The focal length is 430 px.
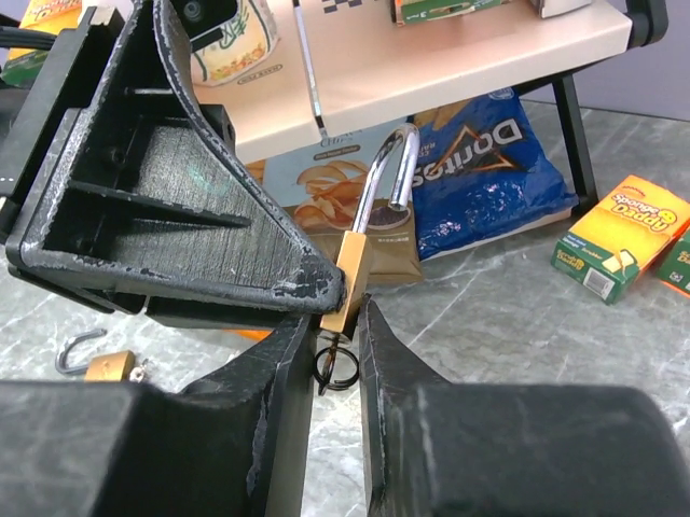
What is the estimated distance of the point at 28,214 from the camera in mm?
110

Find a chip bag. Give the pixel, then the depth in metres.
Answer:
(485,163), 0.452 metres

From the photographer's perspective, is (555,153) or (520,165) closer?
(520,165)

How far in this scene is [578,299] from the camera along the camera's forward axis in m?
0.430

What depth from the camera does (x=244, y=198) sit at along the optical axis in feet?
0.424

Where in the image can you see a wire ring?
(335, 364)

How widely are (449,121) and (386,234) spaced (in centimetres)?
17.6

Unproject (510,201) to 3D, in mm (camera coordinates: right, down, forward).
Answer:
(159, -55, 427)

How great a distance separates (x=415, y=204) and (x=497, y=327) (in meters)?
0.160

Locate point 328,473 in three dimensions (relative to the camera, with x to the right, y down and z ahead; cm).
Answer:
(-2.3, 20.3, 39.4)

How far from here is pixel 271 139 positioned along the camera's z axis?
12.49 inches

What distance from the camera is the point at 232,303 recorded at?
0.392 ft

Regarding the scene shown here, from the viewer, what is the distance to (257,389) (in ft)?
0.236

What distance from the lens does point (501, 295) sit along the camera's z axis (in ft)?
1.482

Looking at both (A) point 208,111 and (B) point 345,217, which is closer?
(A) point 208,111

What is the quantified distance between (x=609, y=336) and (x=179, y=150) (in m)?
0.420

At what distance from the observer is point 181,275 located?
11.9cm

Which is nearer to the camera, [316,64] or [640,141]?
[316,64]

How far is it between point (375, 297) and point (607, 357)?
236 millimetres

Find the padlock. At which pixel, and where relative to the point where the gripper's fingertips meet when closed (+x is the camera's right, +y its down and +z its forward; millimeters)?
[352, 271], offset (5, -14, -21)
